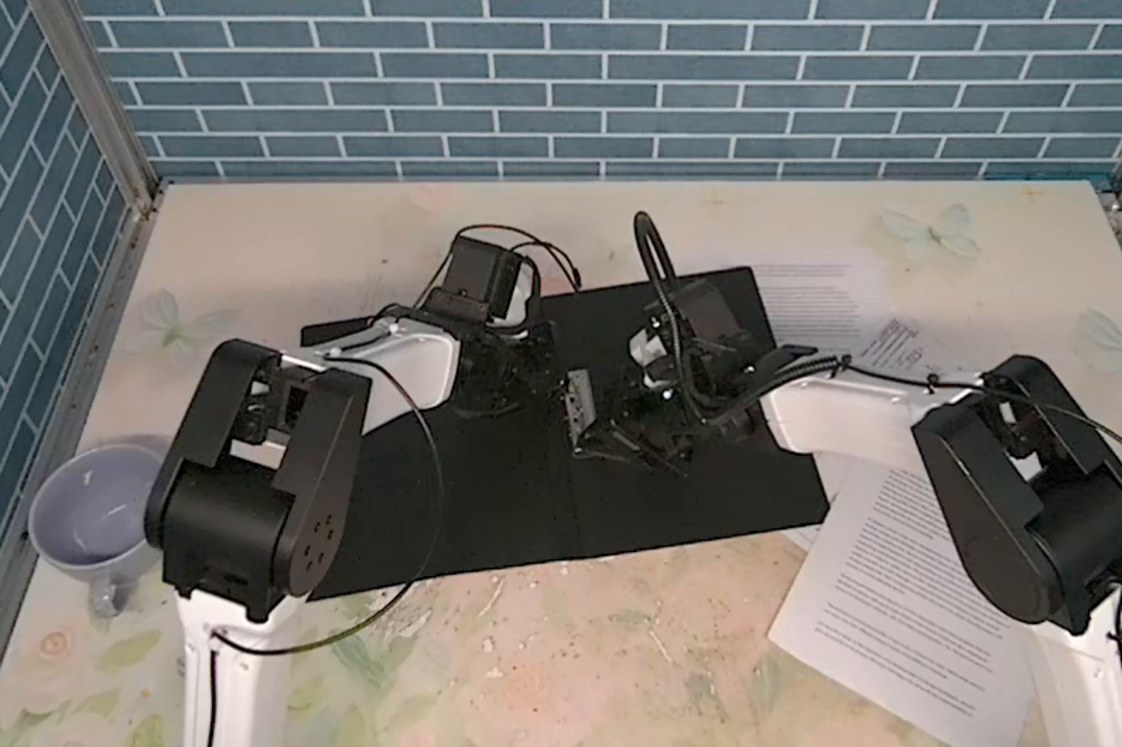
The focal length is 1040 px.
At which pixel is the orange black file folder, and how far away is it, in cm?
(443, 483), 57.5 cm
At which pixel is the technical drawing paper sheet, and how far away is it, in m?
(898, 345), 1.091 m
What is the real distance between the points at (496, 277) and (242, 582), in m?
0.364
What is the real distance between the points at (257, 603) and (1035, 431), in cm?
46.2
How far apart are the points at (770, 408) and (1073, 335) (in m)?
0.521
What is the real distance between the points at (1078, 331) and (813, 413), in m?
0.527
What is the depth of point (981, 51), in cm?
113.8
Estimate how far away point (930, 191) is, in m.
1.241
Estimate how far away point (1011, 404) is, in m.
0.629
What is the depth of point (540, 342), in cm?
95.9
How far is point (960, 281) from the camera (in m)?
1.169
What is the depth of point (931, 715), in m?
0.853
